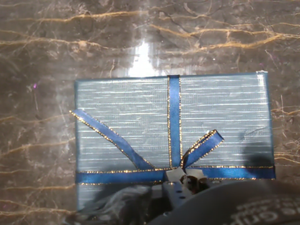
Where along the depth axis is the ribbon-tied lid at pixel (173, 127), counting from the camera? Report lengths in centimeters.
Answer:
23.6 centimeters
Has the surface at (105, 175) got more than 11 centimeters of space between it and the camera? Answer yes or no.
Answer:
yes
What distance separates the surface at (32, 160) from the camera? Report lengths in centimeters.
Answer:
23.8 centimeters
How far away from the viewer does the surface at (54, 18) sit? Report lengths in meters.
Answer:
0.250 meters
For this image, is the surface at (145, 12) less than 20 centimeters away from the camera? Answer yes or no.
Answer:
no
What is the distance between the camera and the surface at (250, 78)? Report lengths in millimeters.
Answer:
257 millimeters
